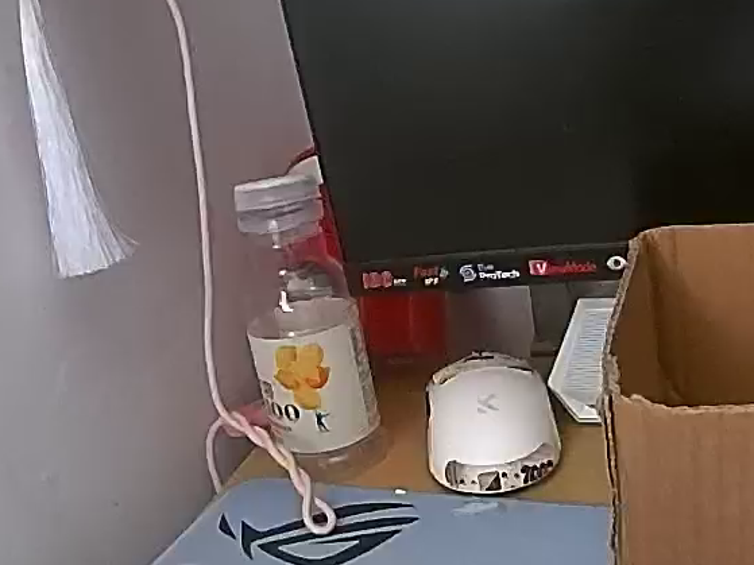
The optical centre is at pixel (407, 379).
Input: pos of the small bottle relative to cam, x right, y up, z forward, in cm
Output: -4.6, 1.9, 39.0
Input: Find the white mouse in the camera frame (x right, y up, z forward) and report its coordinates in cm.
Output: 4.1, -2.6, 38.1
